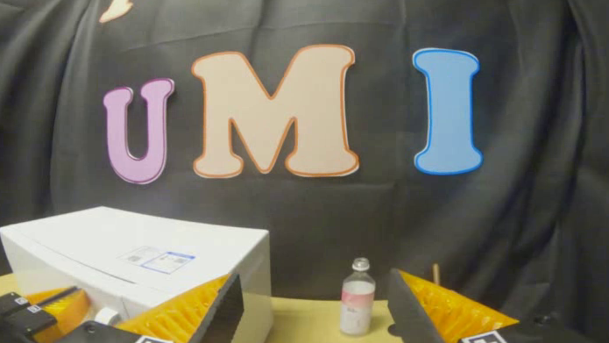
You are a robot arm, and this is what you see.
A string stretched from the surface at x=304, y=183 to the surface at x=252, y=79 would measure 28 centimeters.
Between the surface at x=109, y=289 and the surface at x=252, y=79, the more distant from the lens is the surface at x=252, y=79.
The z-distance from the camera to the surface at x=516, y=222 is 52 centimeters.
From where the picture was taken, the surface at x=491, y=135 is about 51 centimeters away.
